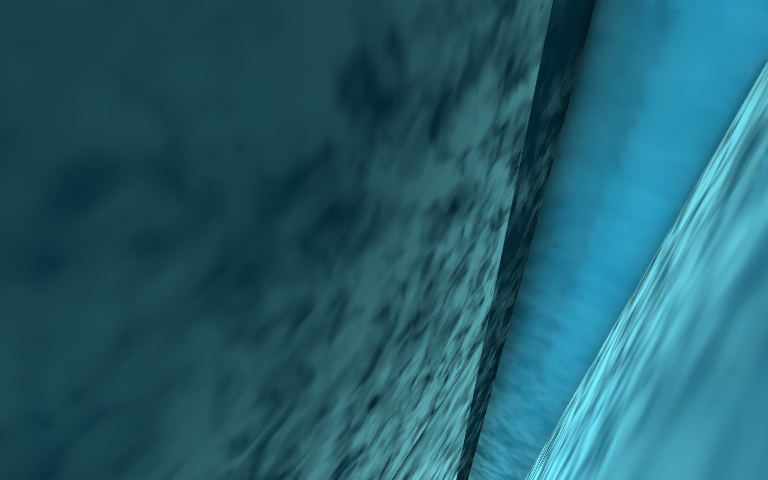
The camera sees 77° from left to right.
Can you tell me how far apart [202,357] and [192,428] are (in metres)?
0.031

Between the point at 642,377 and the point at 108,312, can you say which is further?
the point at 642,377

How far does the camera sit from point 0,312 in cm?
9.7

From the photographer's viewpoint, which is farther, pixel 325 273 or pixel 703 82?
pixel 703 82

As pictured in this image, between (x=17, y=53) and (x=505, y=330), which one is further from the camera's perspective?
(x=505, y=330)

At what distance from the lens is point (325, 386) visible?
24.9 centimetres

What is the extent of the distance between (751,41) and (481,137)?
0.209 m

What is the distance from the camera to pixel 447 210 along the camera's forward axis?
0.290 metres

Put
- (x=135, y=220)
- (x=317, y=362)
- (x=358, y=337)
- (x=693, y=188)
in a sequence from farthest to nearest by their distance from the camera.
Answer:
(x=693, y=188)
(x=358, y=337)
(x=317, y=362)
(x=135, y=220)

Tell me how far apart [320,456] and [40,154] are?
0.245m

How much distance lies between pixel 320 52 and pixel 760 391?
129 millimetres

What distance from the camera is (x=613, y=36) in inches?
14.79

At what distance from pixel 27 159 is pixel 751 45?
0.413 metres

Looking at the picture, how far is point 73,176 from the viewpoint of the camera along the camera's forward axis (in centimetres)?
9.8

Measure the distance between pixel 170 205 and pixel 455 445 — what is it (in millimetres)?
774

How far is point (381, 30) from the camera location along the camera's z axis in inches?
6.39

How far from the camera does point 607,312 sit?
22.76 inches

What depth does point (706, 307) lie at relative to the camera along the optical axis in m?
0.134

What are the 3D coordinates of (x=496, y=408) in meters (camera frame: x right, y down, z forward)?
(0.218, 0.326, 0.932)

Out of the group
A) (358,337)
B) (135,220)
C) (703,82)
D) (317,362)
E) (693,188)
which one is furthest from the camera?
(693,188)

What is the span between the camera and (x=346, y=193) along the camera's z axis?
0.187 m

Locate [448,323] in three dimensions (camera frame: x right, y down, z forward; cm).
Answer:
(5.5, 7.1, 40.8)

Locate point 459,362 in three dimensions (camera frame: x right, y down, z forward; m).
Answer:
(0.082, 0.133, 0.521)
